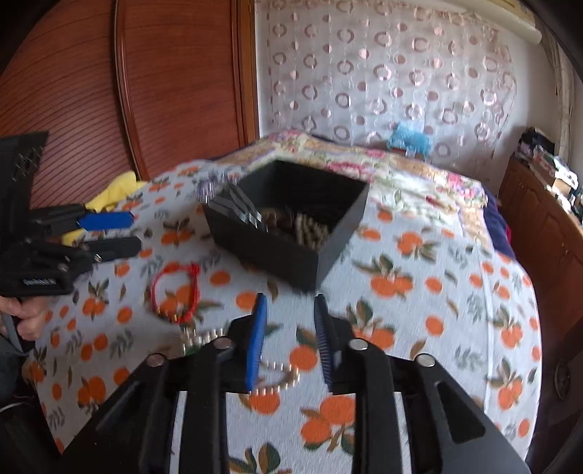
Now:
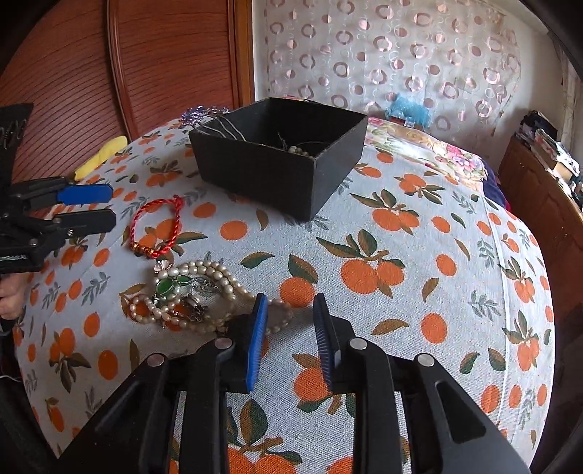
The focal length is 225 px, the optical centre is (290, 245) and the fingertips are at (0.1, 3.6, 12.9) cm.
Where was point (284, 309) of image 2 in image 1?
[293, 372]
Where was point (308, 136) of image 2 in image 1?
[312, 199]
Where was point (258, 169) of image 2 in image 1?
[269, 249]
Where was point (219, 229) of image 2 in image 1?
[234, 299]
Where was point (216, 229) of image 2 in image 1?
[232, 299]
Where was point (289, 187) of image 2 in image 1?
[296, 267]
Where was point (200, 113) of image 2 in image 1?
[212, 185]
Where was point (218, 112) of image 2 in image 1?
[228, 181]
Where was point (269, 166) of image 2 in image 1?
[278, 249]
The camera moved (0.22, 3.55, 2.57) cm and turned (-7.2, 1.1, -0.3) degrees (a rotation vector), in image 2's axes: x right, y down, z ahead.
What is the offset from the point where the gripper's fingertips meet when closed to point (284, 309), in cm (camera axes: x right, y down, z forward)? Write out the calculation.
Same point in image 1: (293, 372)
Lens distortion: too large to triangulate
Estimated depth ≈ 12.9 cm
Right of the camera = (x - centre x) * depth / focal length = (284 - 290) * 12.9 / 225 = -0.3 cm
Down from the camera = (y - centre y) * depth / focal length = (309 - 245) * 12.9 / 225 = 3.7 cm
From the fingertips = (right, down, depth) - fingertips = (-0.3, 3.7, 12.9) - (0.1, 3.6, 12.9) = (-0.4, 0.1, 0.0) cm
Would closing now pinch that exact spot? yes
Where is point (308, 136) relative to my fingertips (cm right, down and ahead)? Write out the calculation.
Same point in image 1: (312, 199)
Lens distortion: too large to triangulate
Estimated depth ≈ 23.9 cm
Right of the camera ≈ 2.1 cm
Down from the camera ≈ -12.8 cm
From the fingertips = (right, down, depth) - fingertips = (2.1, -12.8, 23.9) - (0.1, 3.6, 12.9) = (2.0, -16.4, 11.0) cm
Would closing now pinch that exact spot? no
